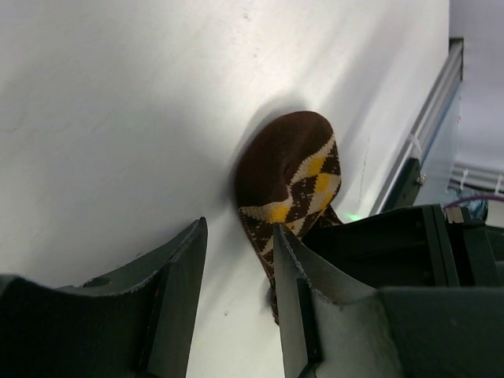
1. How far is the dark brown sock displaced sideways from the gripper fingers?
2.6 cm to the right.
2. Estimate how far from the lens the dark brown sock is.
16.9 cm.
